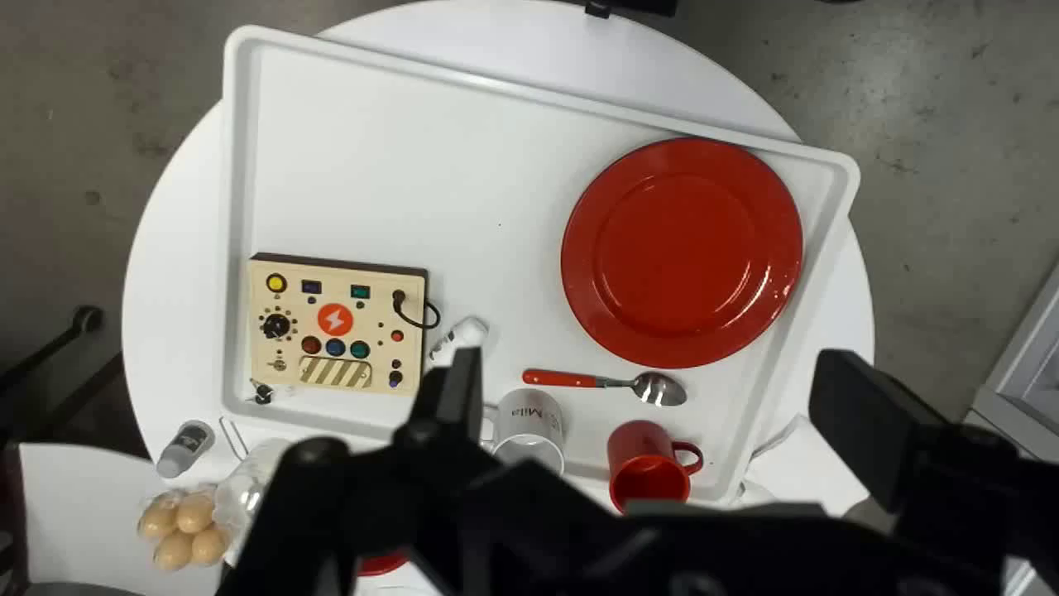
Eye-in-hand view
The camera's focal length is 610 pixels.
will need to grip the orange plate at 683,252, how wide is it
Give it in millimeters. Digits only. 259
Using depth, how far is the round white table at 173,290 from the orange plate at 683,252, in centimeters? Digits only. 58.5
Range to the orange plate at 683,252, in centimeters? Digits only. 66.4
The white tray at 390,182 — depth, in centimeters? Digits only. 65.2
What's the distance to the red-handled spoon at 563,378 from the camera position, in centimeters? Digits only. 72.4
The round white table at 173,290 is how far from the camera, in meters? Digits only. 0.705
